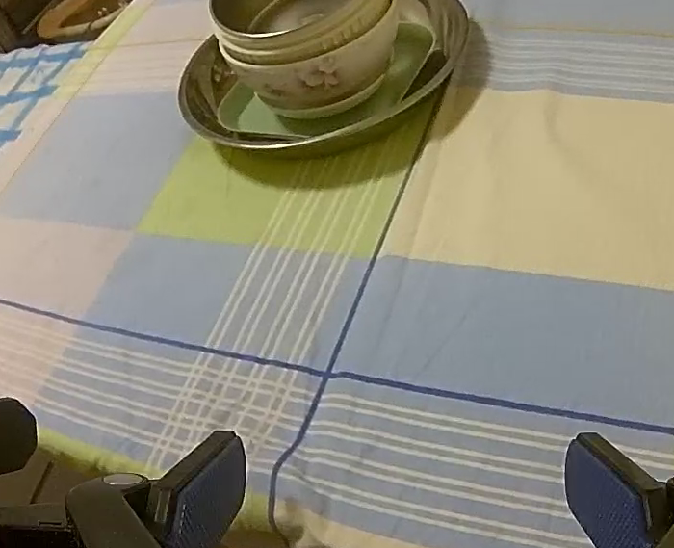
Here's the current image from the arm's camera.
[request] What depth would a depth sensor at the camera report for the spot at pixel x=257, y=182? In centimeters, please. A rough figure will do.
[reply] 46 cm
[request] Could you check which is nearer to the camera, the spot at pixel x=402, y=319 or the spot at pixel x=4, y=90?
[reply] the spot at pixel x=402, y=319
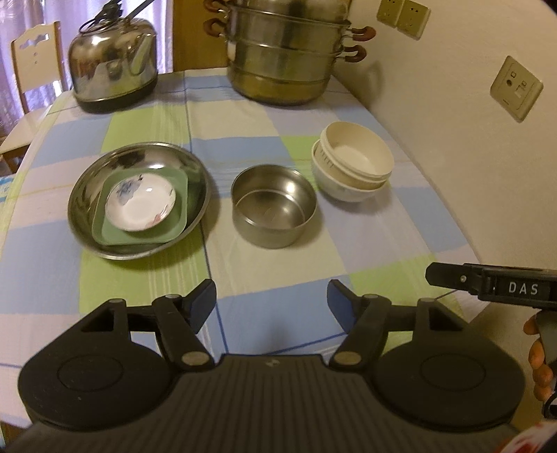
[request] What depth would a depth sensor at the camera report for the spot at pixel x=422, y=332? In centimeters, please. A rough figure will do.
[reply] 6 cm
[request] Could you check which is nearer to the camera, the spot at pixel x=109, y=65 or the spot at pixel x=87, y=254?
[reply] the spot at pixel x=87, y=254
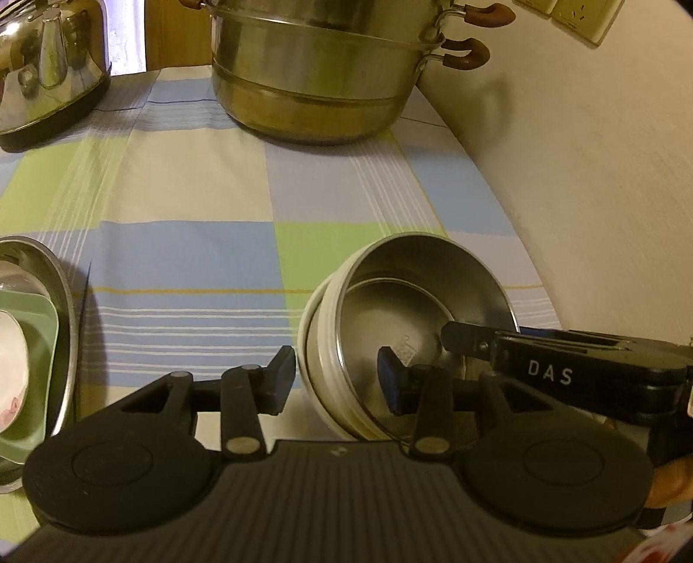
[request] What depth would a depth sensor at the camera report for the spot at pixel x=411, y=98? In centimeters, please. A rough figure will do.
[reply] 48 cm
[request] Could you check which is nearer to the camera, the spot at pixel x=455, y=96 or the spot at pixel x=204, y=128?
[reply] the spot at pixel x=204, y=128
